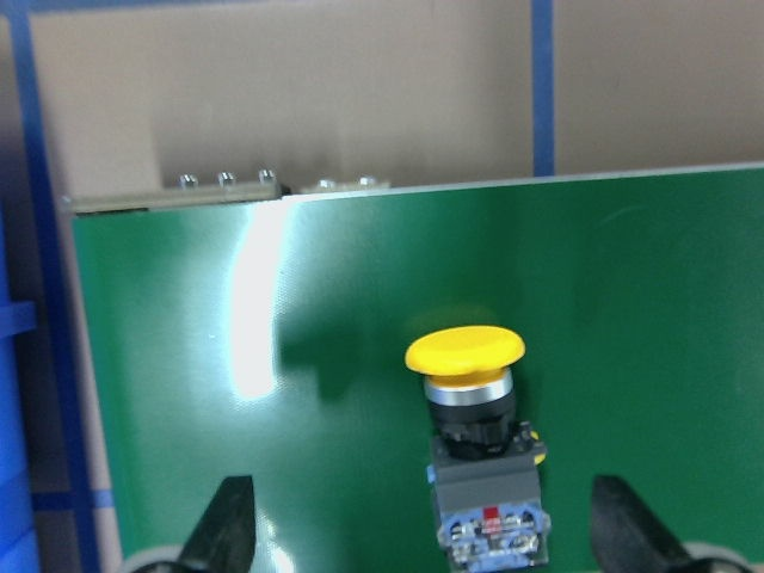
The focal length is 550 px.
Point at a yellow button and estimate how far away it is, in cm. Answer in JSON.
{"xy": [460, 351], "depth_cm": 20.0}
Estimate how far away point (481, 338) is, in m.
0.205
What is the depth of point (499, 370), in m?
0.202
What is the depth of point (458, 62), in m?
0.280
